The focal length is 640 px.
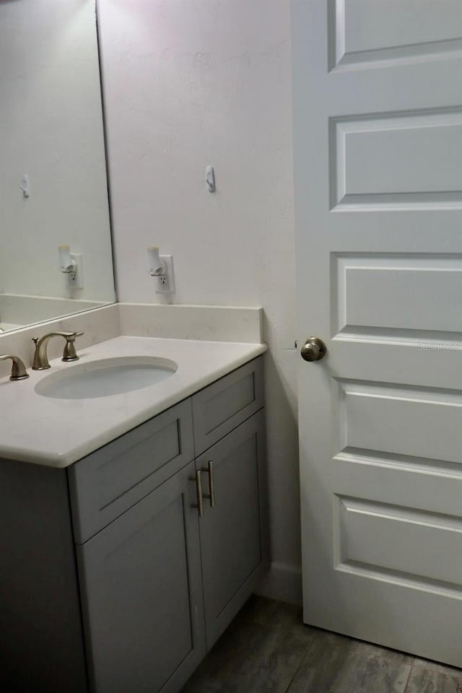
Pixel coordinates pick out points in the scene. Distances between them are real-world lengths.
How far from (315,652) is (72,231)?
1.52m

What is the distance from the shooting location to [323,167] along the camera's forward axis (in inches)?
66.9

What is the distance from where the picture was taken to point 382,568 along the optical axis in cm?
188

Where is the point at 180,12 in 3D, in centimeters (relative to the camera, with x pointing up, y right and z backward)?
(101, -15, -193)

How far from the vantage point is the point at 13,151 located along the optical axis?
1.85 metres

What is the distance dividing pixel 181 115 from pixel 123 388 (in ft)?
2.84

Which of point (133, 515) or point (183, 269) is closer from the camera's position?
point (133, 515)

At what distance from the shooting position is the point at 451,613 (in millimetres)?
1801

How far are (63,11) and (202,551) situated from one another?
171cm

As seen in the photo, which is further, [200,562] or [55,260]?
[55,260]

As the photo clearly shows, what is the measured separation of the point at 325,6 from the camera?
1.61 metres

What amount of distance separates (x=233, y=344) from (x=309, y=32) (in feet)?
3.01

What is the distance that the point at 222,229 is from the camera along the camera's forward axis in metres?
2.02

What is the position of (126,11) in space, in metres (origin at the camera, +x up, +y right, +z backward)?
(1.06, -0.33, -2.02)

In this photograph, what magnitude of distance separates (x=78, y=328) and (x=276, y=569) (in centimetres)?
105

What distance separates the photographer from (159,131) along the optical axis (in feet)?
6.70

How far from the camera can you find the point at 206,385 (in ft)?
5.60

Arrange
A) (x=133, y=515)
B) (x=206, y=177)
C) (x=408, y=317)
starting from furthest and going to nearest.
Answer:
(x=206, y=177), (x=408, y=317), (x=133, y=515)

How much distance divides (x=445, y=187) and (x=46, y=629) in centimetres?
138

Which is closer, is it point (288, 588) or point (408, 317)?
point (408, 317)

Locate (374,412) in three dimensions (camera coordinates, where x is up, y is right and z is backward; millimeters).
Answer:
(-185, 400, -1788)

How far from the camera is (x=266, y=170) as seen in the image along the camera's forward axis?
1917mm

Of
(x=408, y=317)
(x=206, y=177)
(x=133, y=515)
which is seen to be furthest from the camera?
(x=206, y=177)
